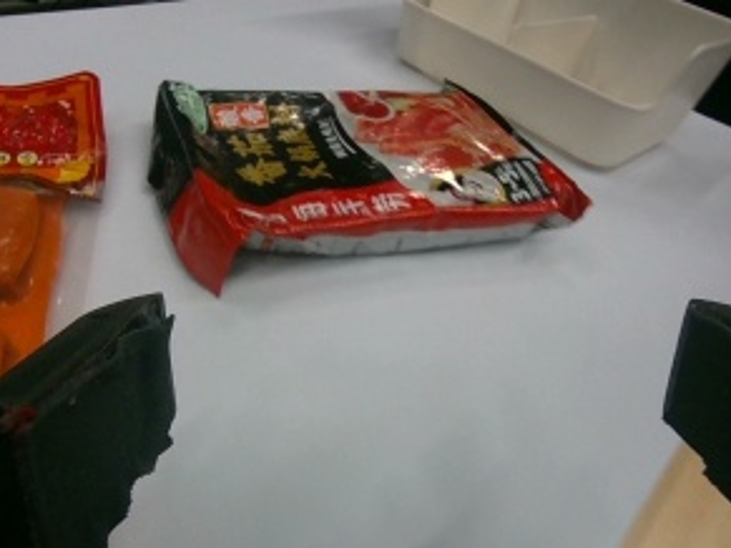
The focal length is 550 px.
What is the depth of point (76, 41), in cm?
38.1
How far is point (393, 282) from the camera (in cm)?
25.9
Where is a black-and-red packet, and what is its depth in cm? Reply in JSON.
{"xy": [365, 157], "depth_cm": 29.1}
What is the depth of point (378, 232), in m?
0.25
